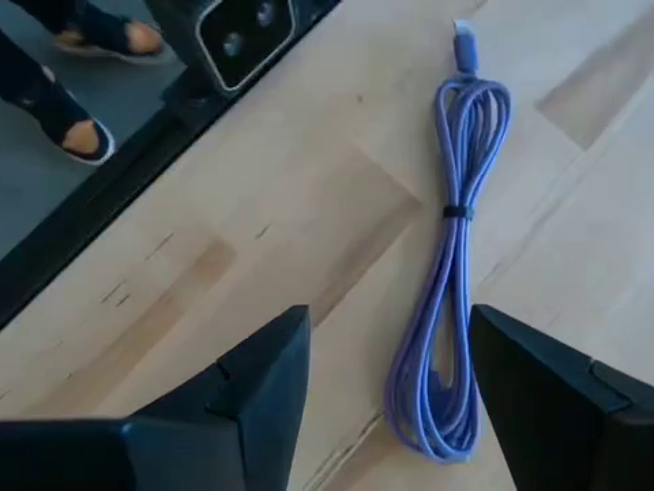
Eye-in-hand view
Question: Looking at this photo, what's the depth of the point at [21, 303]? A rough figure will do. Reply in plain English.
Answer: In this image, the depth of the point at [21, 303] is roughly 19 cm.

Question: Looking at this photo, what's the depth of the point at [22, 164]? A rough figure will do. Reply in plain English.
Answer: In this image, the depth of the point at [22, 164] is roughly 93 cm.

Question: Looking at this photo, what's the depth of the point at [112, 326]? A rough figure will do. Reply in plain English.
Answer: In this image, the depth of the point at [112, 326] is roughly 19 cm.

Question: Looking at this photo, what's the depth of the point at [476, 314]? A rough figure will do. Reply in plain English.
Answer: In this image, the depth of the point at [476, 314] is roughly 10 cm.

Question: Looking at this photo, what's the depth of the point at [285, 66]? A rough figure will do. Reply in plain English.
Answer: In this image, the depth of the point at [285, 66] is roughly 20 cm.

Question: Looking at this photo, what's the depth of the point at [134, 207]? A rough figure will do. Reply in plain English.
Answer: In this image, the depth of the point at [134, 207] is roughly 19 cm.

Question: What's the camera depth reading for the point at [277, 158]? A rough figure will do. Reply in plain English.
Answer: In camera coordinates, the point at [277, 158] has a depth of 20 cm.

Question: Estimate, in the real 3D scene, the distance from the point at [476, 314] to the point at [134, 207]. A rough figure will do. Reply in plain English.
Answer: Between the point at [476, 314] and the point at [134, 207], the distance is 15 cm.

